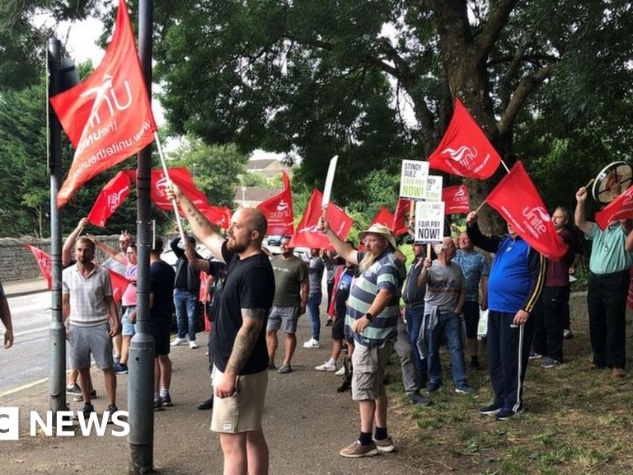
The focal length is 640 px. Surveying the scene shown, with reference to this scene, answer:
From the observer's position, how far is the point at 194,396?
7510 mm

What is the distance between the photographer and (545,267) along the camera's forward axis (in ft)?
20.7

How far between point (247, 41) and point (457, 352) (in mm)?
6895

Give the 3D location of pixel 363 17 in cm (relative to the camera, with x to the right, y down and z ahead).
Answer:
(67, -318, 926)

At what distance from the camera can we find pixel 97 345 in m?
6.31

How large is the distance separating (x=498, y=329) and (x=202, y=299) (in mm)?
7215

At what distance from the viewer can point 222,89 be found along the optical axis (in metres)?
11.9

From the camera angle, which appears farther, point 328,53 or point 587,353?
point 328,53

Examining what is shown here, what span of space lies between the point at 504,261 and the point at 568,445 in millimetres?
1869

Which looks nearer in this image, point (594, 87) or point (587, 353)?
point (594, 87)

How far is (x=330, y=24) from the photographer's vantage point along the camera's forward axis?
31.5 feet

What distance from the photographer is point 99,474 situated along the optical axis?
4.95m

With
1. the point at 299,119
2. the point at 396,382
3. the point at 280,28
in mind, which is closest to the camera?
the point at 396,382

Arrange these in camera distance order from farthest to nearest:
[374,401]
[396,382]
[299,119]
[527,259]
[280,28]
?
[299,119] > [280,28] > [396,382] > [527,259] > [374,401]

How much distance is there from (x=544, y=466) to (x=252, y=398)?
2.44 meters

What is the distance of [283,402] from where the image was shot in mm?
7198

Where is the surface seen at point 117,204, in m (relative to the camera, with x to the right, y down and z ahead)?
(-2.31, -0.38, 7.37)

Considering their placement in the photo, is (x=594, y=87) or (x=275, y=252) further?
(x=275, y=252)

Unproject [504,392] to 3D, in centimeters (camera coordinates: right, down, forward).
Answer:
(185, 152, 631)

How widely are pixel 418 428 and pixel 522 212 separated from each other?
89.4 inches

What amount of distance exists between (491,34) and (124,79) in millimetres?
5862

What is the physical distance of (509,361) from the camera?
6.26 m

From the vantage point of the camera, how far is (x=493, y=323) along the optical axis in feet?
21.2
